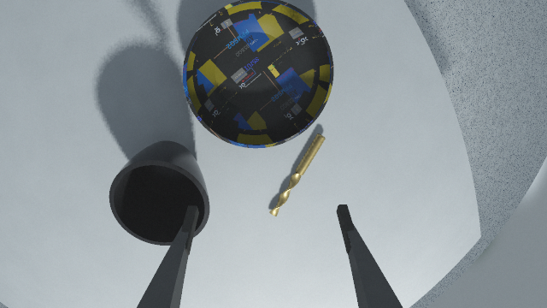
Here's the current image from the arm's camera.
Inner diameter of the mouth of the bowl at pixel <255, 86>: 113 mm
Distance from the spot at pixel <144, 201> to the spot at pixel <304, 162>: 162 mm
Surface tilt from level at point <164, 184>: 0 deg
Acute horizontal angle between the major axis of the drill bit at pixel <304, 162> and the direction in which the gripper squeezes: 61 deg
